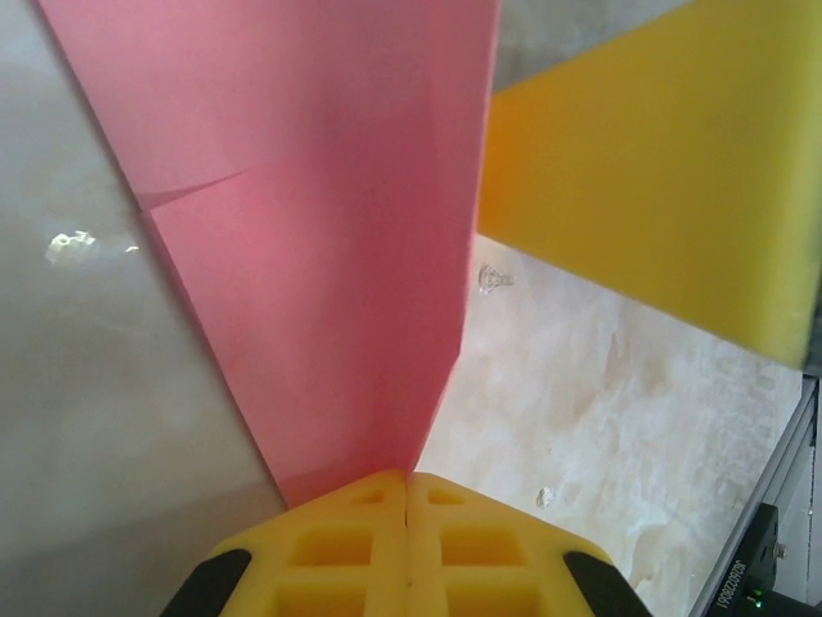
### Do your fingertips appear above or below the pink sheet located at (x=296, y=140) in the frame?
below

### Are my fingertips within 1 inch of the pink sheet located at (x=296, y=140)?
nope

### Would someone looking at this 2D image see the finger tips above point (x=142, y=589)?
yep

